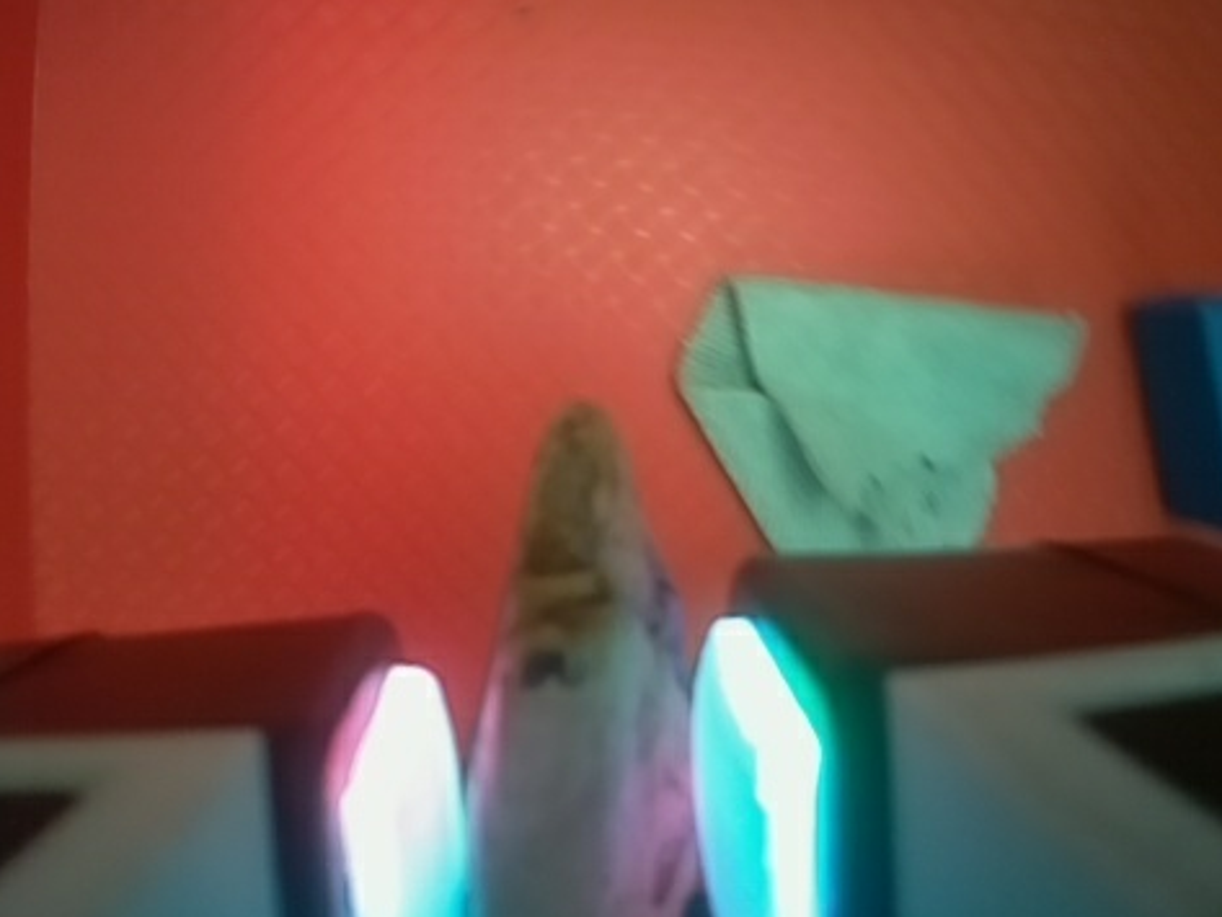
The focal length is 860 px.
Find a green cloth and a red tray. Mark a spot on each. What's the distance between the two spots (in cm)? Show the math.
Green cloth: pixel (861, 412), depth ≈ 20.7 cm
Red tray: pixel (373, 122), depth ≈ 21.1 cm
Gap across the image ≈ 14.0 cm
Depth gap = 21.1 - 20.7 = 0.4 cm
Total distance = sqrt(gap across the image^2 + depth gap^2) = sqrt(14.0^2 + 0.4^2) = 14.0 cm
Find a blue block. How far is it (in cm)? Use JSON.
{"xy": [1200, 347], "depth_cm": 19.6}
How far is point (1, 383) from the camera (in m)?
0.21
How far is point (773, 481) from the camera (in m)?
0.21
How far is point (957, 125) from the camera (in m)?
0.21
